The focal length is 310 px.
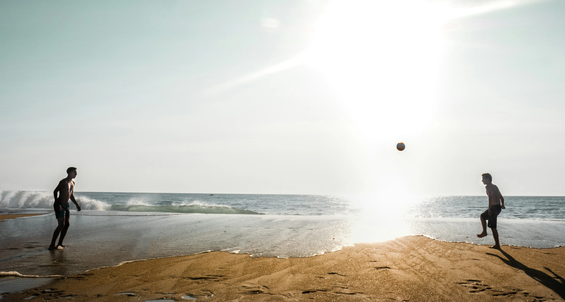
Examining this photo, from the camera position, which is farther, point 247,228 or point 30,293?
point 247,228

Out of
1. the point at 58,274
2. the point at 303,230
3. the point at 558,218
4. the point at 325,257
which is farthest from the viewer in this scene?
the point at 558,218

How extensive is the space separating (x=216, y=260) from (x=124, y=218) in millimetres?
12731

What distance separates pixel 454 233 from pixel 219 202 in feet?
186

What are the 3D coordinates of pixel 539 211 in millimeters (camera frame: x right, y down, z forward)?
(27794, 6573, 33469)

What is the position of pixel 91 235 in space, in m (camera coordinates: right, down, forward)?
(-6.20, 2.76, 10.05)

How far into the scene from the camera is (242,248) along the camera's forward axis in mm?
7609

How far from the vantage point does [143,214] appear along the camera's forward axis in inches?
817

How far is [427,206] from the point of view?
4944 cm

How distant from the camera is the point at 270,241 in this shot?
28.7ft

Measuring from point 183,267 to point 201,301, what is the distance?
1.91m

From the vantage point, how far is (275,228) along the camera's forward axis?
12.0 meters

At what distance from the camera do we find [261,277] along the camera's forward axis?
5.04 m

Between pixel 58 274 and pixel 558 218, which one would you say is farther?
pixel 558 218

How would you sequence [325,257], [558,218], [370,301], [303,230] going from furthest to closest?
[558,218], [303,230], [325,257], [370,301]

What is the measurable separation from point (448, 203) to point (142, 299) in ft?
241

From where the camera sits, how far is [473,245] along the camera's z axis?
777 centimetres

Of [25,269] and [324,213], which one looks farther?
[324,213]

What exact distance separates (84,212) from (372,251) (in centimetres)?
2132

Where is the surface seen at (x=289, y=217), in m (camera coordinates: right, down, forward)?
(0.42, 3.97, 18.38)

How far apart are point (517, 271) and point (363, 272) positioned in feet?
8.84

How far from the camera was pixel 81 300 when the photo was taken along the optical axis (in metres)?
4.01

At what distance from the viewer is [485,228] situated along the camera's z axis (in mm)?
8406
